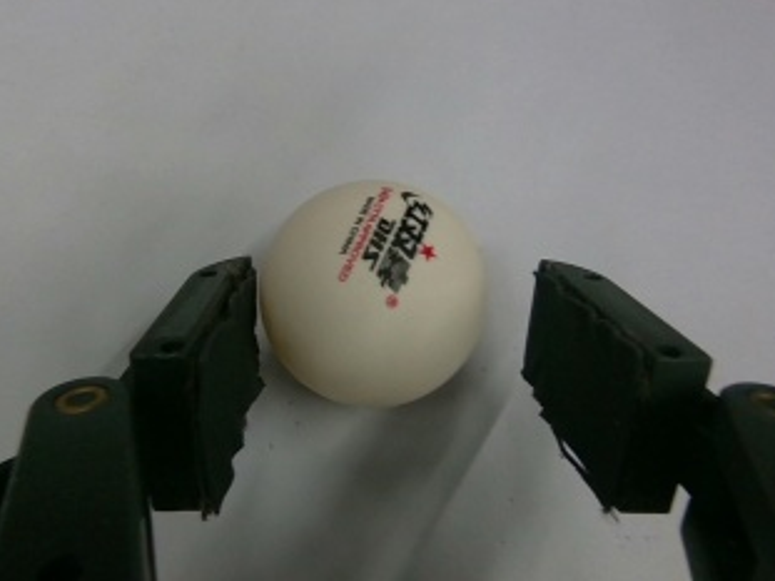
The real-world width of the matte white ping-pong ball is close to 3 centimeters.
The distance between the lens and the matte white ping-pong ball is 8 centimeters.
